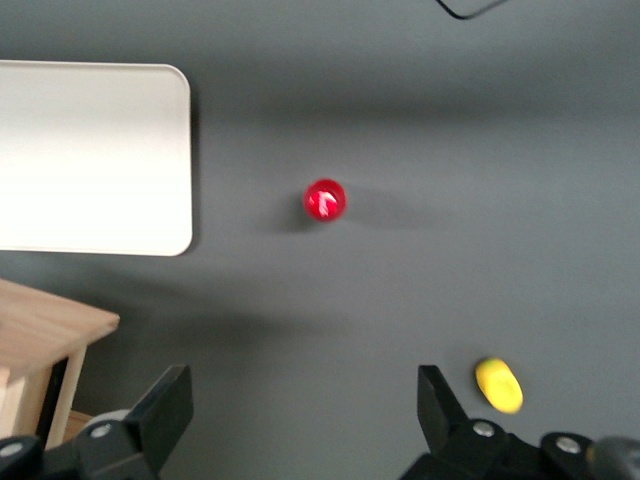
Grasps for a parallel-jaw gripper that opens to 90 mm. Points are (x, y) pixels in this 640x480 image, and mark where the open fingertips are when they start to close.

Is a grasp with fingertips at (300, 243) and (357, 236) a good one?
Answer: No

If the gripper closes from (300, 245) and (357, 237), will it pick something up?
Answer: No

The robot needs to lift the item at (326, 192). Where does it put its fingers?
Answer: [[297, 187], [353, 213]]

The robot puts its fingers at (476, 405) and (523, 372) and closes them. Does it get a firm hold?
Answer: Yes

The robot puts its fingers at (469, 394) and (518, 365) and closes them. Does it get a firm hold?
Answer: Yes

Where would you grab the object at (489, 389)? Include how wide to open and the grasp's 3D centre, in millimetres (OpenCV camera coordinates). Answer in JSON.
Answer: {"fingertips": [[475, 393], [515, 370]], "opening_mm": 70, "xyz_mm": [260, 216, 584]}

